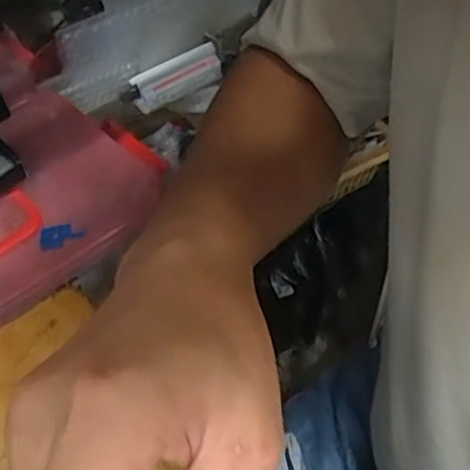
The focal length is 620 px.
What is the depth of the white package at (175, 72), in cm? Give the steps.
Edges: (133, 101), (220, 59)
True span ≈ 10.2 cm
Apparent span = sqrt((220 - 133)^2 + (101 - 59)^2) = 97 px
Depth = focal length * true span / apparent span = 620 * 10.2 / 97 = 65.2 cm
